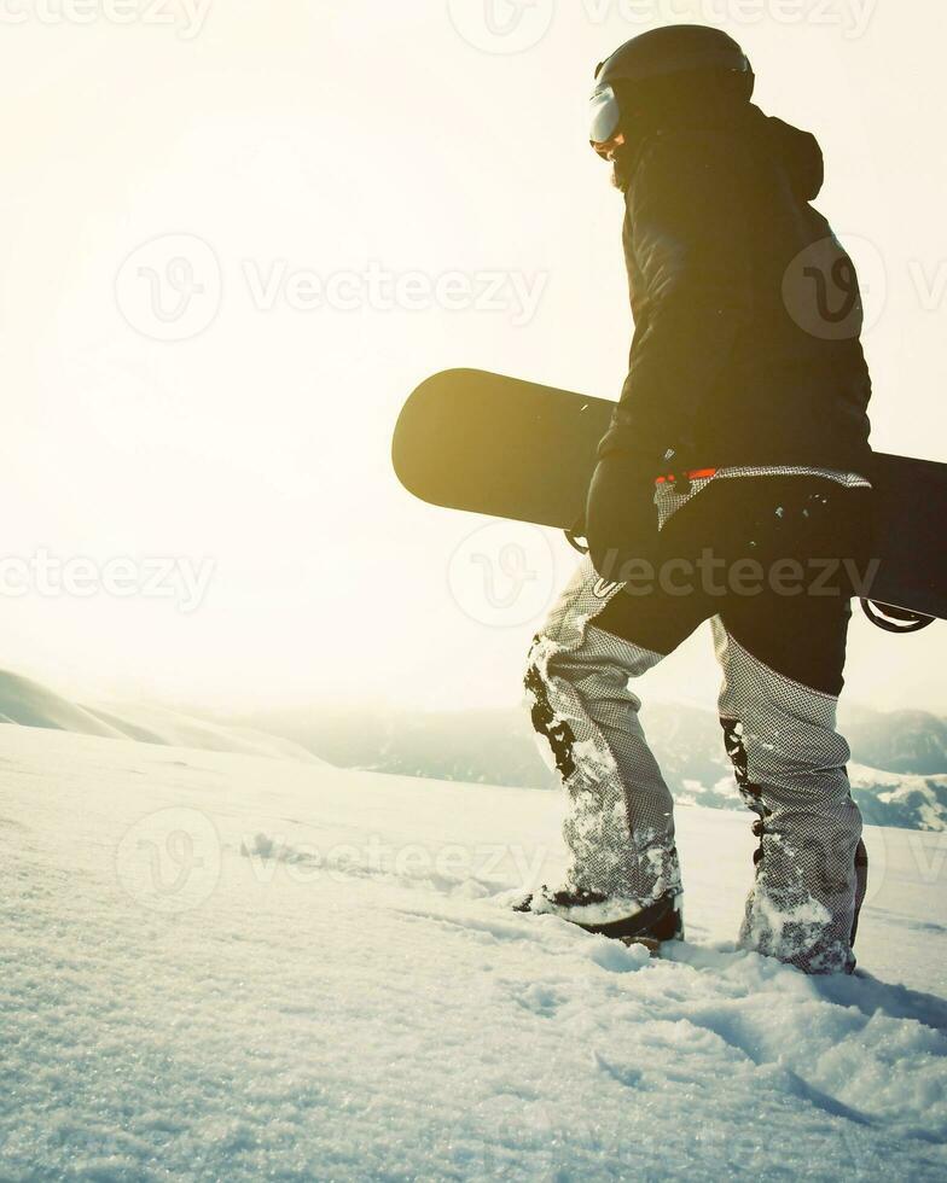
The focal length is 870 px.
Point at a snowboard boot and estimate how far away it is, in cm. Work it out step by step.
Pixel: (611, 915)
Edge pixels: (516, 904), (683, 927)
Span in pixels = sqrt((683 - 516)^2 + (927 - 904)^2) = 169 px
Physical span: about 30.2 cm
Distance from the camera = focal length * physical span / span in pixels = 870 * 30.2 / 169 = 155.5 cm
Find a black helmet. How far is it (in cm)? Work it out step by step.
Pixel: (663, 65)
Edge pixels: (592, 95), (736, 42)
Span in pixels = sqrt((736 - 592)^2 + (95 - 42)^2) = 153 px
Physical span: about 32.7 cm
Distance from the camera = focal length * physical span / span in pixels = 870 * 32.7 / 153 = 185.9 cm
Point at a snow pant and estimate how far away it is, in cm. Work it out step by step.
Pixel: (765, 704)
Edge pixels: (718, 479), (747, 947)
Span in pixels = sqrt((747 - 718)^2 + (947 - 479)^2) = 469 px
Physical span: about 86.6 cm
Distance from the camera = focal length * physical span / span in pixels = 870 * 86.6 / 469 = 160.6 cm
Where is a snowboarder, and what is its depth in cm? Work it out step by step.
Pixel: (716, 511)
Edge pixels: (716, 33), (745, 945)
Span in pixels = sqrt((745 - 716)^2 + (945 - 33)^2) = 912 px
Physical span: about 171.5 cm
Distance from the camera = focal length * physical span / span in pixels = 870 * 171.5 / 912 = 163.6 cm
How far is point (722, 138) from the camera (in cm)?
171.9
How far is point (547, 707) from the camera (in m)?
1.755
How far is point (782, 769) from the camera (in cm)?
156.0
